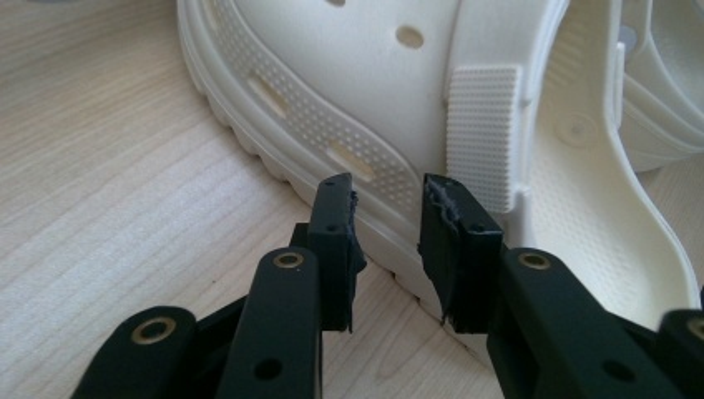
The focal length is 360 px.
Query: Which one is more in the foreground, the spot at x=560, y=40 or the spot at x=588, y=306?
Result: The spot at x=588, y=306
Query: Say the depth of the spot at x=575, y=35. Roughly is fine.
Result: Approx. 12 cm
Query: From where the camera is, is the spot at x=312, y=77 the more distant one compared to the spot at x=117, y=163? Write 1 for yes and 0 for no.
Result: 0
Query: Is the spot at x=460, y=336 less than 9 cm away from where the picture was taken? Write 1 for yes and 0 for no.
Result: 0
Query: how far is it the spot at x=117, y=163 to the spot at x=460, y=336
Roughly is fine.
Result: Approx. 16 cm
